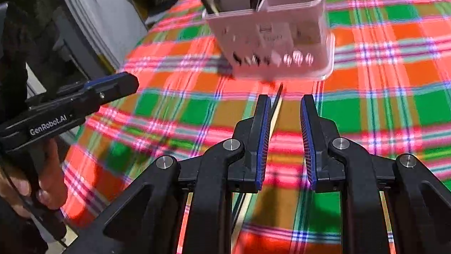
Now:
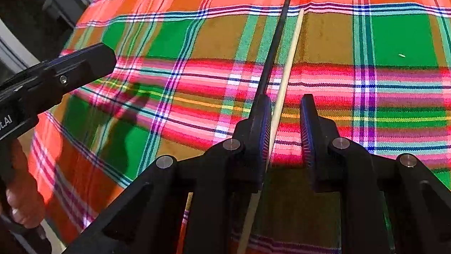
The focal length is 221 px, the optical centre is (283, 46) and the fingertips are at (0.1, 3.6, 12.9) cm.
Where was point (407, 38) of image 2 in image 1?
[343, 115]
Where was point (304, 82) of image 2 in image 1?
[278, 141]
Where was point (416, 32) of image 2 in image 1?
[349, 110]
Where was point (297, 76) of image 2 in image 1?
[274, 137]
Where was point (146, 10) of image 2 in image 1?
[175, 88]
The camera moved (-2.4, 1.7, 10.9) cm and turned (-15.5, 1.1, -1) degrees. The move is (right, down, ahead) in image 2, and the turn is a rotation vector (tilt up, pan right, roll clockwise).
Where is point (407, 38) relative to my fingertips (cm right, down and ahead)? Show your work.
Same point in image 1: (343, 115)
Lens distortion: too large to triangulate
Estimated depth ≈ 13.4 cm
Right of the camera ≈ 8.5 cm
Down from the camera ≈ -0.5 cm
From the fingertips = (right, down, depth) − fingertips = (8.5, -0.5, 13.4) − (0.1, 3.6, 12.9) = (8.4, -4.1, 0.5) cm
Between the fingers? no
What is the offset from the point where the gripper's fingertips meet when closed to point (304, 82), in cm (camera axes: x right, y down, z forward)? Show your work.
Same point in image 1: (278, 141)
Lens distortion: small
Without the rotation = (278, 141) rotated by (15.5, -1.1, 1) degrees = (273, 76)
Disparity in x = 273 − 304 = -31 px
Pixels from centre = 273 − 283 = -10 px
Depth = (focal length × move right − pixels from centre × move ahead) ÷ disparity = (221 × (-2.4) − (-10) × 10.9) ÷ (-31) = (-530.4 − (-109)) ÷ (-31) = -421.4 ÷ (-31) = 13.6 cm
Right of the camera = (x − centre x) × depth ÷ focal length = (304 − 283) × 13.6 ÷ 221 = 1.3 cm
Down from the camera = (y − centre y) × depth ÷ focal length = (82 − 46) × 13.6 ÷ 221 = 2.2 cm
From the fingertips = (right, down, depth) − fingertips = (1.3, 2.2, 13.6) − (0.1, 3.6, 12.9) = (1.2, -1.4, 0.7) cm
Between the fingers? maybe
